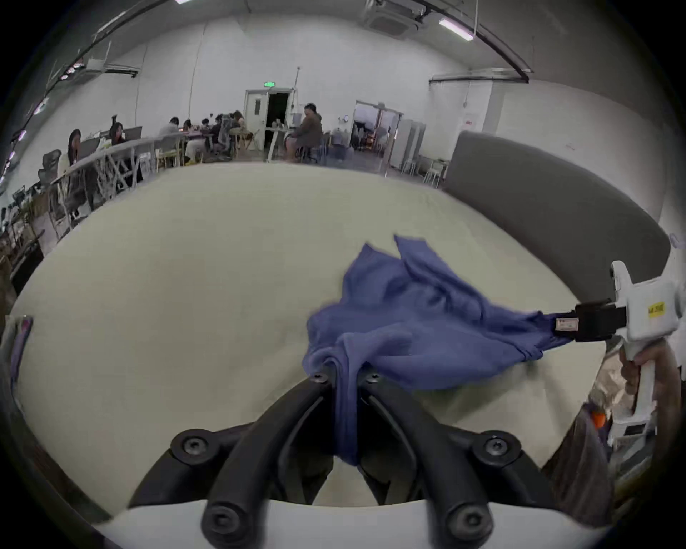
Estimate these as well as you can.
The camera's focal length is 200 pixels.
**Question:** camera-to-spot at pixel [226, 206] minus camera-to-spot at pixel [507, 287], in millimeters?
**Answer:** 75 mm.

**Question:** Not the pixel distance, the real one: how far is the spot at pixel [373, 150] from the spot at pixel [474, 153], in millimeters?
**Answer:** 6824 mm.

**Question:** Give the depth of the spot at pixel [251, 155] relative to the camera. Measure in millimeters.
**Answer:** 4367 mm.

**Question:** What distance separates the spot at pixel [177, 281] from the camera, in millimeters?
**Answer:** 240 mm.

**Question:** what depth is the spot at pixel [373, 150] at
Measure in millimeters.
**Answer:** 6606 mm.

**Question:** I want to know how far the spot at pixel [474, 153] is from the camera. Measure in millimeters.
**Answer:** 975 mm.

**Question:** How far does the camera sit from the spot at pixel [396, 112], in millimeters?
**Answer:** 5454 mm.

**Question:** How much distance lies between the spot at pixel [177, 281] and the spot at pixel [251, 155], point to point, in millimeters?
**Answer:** 5595 mm.

